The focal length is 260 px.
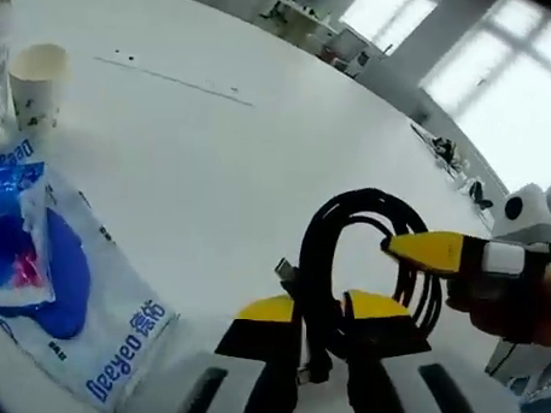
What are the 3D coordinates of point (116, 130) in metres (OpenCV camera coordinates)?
(-0.181, -0.076, 0.234)

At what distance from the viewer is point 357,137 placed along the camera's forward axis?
0.576m

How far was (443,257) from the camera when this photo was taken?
13.2 centimetres

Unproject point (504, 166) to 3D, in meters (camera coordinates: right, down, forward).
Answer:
(1.846, -0.285, 1.431)

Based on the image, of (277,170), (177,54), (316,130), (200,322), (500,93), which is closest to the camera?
(200,322)

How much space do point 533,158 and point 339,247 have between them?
2.163 meters

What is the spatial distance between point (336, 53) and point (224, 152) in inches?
112.77

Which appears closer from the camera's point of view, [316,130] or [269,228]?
[269,228]

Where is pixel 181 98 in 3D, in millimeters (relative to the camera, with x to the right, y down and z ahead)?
(-141, -148, 324)

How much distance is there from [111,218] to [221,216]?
0.110 metres

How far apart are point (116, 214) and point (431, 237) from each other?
242 mm

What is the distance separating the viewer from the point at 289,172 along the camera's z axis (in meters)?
0.351

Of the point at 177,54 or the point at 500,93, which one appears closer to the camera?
the point at 177,54

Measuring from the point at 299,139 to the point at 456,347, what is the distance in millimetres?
449

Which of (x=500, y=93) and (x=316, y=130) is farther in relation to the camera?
(x=500, y=93)

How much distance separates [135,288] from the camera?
0.530 feet

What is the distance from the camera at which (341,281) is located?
0.277 meters

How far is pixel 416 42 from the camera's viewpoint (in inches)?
83.82

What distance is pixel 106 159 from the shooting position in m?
0.211

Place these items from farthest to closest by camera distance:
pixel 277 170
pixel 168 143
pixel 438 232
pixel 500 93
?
pixel 500 93
pixel 277 170
pixel 168 143
pixel 438 232

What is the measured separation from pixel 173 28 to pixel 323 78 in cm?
52.2

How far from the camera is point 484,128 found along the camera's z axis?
158.5cm

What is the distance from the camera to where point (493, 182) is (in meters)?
1.506
